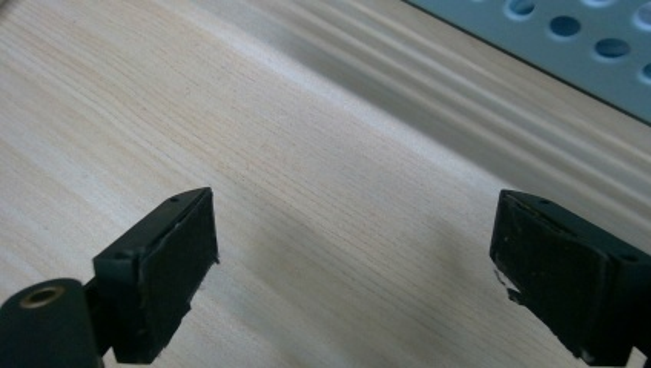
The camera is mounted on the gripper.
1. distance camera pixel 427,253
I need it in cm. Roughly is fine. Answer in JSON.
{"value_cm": 11}
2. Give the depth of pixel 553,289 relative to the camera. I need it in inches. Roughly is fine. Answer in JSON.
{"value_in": 3}
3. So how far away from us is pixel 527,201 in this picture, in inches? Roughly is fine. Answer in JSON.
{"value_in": 3}
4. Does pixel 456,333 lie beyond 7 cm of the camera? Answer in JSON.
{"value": true}
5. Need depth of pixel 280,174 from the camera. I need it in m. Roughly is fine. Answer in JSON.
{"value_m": 0.12}
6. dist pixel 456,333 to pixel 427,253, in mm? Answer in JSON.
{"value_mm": 27}
